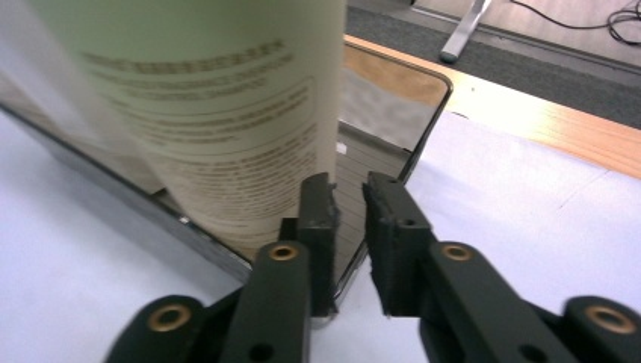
Question: Is the camera more than 0.6 m away from the surface at (x=543, y=88)?
Answer: yes

Question: How much distance separates the camera from the surface at (x=484, y=238)?
Answer: 0.22 m

Question: ok so the surface at (x=549, y=289) and the surface at (x=416, y=43), which one is further away from the camera in this shot
Answer: the surface at (x=416, y=43)

Question: In this picture, how far from the camera is the surface at (x=174, y=241)?
Answer: 0.22 m

Question: How far into the scene is the surface at (x=555, y=52), counting from the camera?
Answer: 1.32 m

Question: Give the depth of the surface at (x=543, y=68) relative to the camera.
Answer: 1.27 m

Question: If you stretched a string from the surface at (x=174, y=241) straight to the surface at (x=416, y=43), how long would it be?
Answer: 1.39 m

Question: How far apart are the surface at (x=543, y=68) and the surface at (x=543, y=88) in real space, point to point?
Answer: 0.11 m

